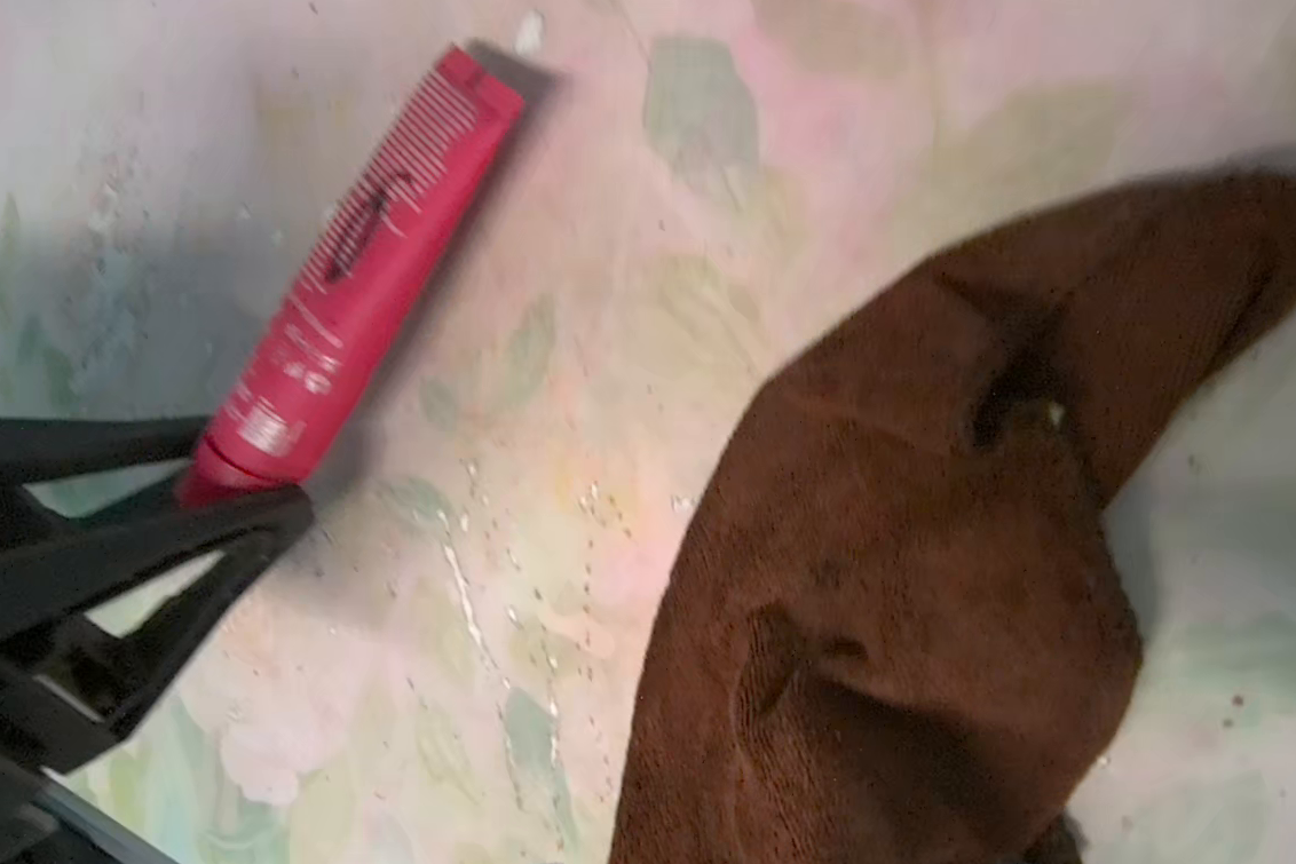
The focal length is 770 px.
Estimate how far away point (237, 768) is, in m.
0.312
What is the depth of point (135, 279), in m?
0.337
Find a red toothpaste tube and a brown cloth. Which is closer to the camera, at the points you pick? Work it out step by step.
Red toothpaste tube: pixel (270, 433), depth ≈ 22.9 cm
Brown cloth: pixel (888, 675), depth ≈ 16.3 cm
Depths: 16.3 < 22.9
Closer: brown cloth
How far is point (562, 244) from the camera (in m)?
0.229
